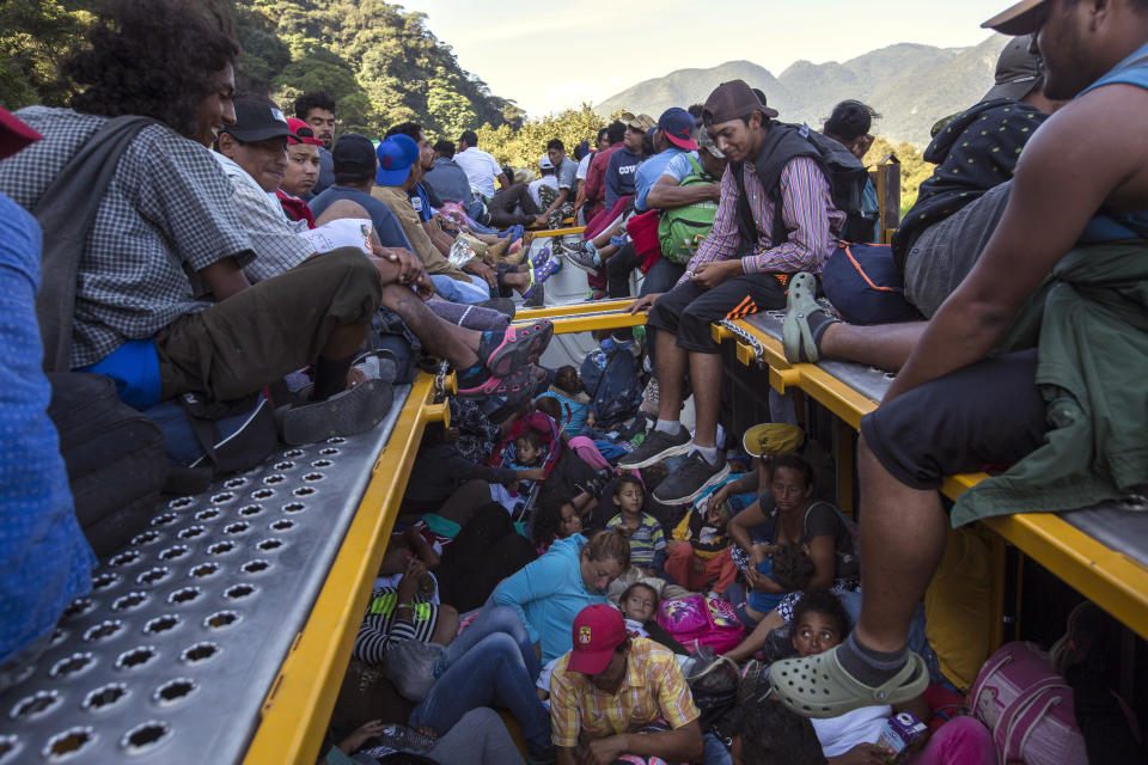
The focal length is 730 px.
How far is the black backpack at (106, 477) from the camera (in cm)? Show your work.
Edges: (58, 372), (105, 557)
Actual size ~ 40.3 cm
Size in pixels = sqrt((105 - 58)**2 + (557 - 372)**2) = 191 px
Depth = focal length * actual size / size in pixels = 730 * 40.3 / 191 = 154.0 cm
